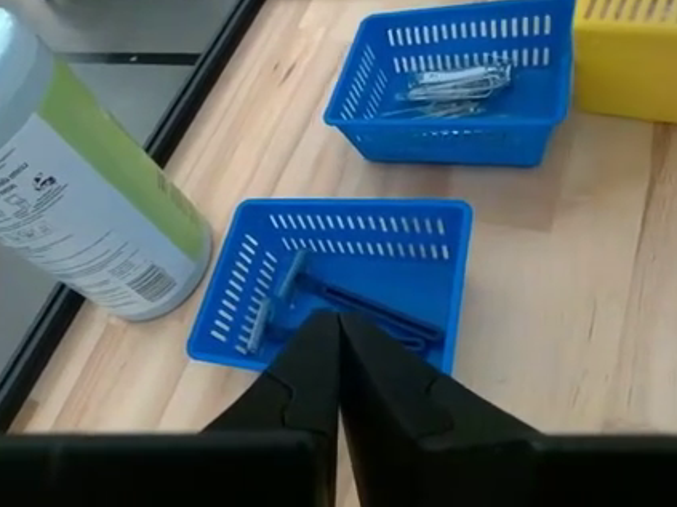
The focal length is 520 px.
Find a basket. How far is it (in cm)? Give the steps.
Position in the image: (512, 31)
Opposite edges: (445, 162), (450, 6)
Size in pixels = sqrt((450 - 445)**2 + (162 - 6)**2) = 156 px
Actual size ~ 11.6 cm
Depth = focal length * actual size / size in pixels = 520 * 11.6 / 156 = 38.7 cm
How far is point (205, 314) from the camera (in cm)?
31.9
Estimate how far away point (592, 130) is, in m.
0.345
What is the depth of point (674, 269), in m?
0.283
